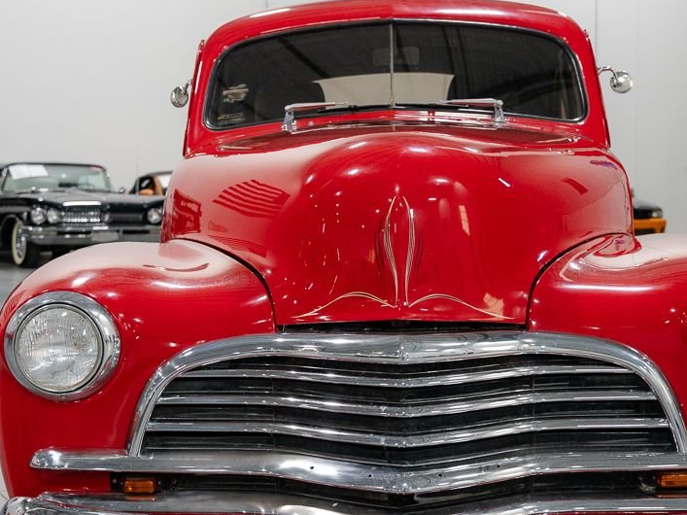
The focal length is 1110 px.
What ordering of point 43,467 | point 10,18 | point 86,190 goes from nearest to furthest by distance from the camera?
point 43,467 < point 86,190 < point 10,18

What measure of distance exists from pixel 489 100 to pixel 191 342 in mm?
1351

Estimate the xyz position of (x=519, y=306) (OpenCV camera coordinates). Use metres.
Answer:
(0.35, 0.10, 2.16)

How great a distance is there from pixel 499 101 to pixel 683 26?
16261 mm

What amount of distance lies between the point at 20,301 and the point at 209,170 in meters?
0.79

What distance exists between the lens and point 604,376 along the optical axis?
203 centimetres

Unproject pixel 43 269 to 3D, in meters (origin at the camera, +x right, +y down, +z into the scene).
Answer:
(-0.62, 0.03, 2.35)

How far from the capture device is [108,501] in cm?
207

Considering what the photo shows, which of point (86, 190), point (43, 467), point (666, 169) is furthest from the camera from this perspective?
point (666, 169)

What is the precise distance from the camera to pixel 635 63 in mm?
17869

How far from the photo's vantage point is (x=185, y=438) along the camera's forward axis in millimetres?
2099

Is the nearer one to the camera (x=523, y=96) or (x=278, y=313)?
(x=278, y=313)

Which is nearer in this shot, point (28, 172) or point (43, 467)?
point (43, 467)

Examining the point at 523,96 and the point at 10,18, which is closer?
the point at 523,96

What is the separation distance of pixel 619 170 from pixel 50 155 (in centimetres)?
1367

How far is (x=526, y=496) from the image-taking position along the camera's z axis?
1994 mm

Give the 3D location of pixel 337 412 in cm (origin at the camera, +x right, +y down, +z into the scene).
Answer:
(-1, 28, 202)

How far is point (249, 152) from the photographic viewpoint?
2.85 m

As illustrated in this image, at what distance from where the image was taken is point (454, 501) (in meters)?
2.01

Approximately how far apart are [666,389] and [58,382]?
115 centimetres

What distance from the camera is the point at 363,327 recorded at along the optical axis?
7.09ft

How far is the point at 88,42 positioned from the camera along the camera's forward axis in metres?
15.6

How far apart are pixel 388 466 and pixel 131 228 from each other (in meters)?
10.1
